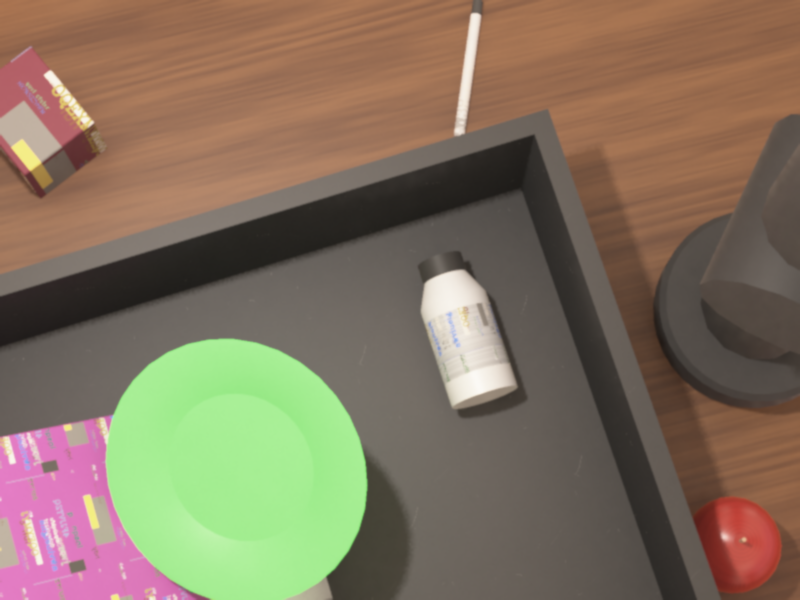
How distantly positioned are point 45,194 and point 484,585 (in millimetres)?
391

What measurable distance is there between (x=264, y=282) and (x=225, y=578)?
214 mm

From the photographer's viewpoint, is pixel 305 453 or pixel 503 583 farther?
pixel 503 583

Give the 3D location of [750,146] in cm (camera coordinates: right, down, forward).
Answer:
(23.8, -10.4, 119.6)

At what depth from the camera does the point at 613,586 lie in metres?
1.127

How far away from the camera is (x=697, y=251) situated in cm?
114.3

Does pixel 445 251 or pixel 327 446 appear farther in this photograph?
pixel 445 251

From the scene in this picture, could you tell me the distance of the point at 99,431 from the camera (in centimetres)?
107.5

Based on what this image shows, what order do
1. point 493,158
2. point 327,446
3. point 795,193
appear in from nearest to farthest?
point 795,193 → point 327,446 → point 493,158

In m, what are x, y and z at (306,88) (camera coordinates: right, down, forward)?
(-0.064, -0.145, 1.203)

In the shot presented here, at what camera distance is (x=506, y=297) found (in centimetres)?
116.9

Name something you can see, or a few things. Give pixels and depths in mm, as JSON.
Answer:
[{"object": "box", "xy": [43, 124], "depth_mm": 1138}, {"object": "pen", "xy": [468, 68], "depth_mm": 1199}]

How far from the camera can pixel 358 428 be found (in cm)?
114.9

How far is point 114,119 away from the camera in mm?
1198

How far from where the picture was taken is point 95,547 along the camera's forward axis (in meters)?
1.048

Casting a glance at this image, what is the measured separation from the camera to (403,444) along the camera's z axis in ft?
3.763

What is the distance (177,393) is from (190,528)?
8.5cm

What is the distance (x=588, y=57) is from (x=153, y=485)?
1.382 ft
